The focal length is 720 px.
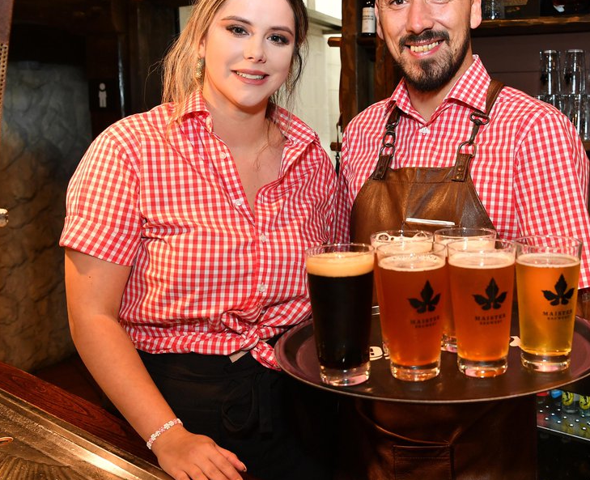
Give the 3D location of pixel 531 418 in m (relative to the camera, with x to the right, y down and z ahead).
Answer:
(0.55, 0.42, 1.67)

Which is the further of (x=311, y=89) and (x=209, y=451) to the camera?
(x=311, y=89)

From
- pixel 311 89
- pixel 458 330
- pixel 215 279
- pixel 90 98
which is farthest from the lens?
pixel 311 89

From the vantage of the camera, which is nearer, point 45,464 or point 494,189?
point 45,464

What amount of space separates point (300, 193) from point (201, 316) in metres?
0.40

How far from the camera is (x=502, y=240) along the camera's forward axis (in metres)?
1.13

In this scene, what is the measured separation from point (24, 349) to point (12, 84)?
1.79 metres

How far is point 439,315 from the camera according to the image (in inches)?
43.1

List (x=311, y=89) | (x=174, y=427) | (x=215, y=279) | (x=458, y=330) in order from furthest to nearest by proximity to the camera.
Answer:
(x=311, y=89) → (x=215, y=279) → (x=174, y=427) → (x=458, y=330)

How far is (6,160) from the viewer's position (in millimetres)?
4834

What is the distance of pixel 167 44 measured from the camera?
4.68 m

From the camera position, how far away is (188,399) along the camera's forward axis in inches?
63.9

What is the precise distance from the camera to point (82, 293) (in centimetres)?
152

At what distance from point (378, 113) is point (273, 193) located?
499 mm

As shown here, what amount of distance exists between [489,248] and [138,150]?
826 millimetres

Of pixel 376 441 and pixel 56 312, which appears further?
pixel 56 312

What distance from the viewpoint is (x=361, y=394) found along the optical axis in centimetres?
104

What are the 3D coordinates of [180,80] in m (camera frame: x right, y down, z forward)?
(-0.29, -0.41, 1.83)

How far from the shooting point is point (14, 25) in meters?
4.65

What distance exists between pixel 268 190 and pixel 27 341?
12.8ft

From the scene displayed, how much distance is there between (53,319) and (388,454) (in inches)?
161

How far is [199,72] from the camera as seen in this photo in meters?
1.83

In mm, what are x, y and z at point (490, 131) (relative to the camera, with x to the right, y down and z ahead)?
(468, -260, 1700)
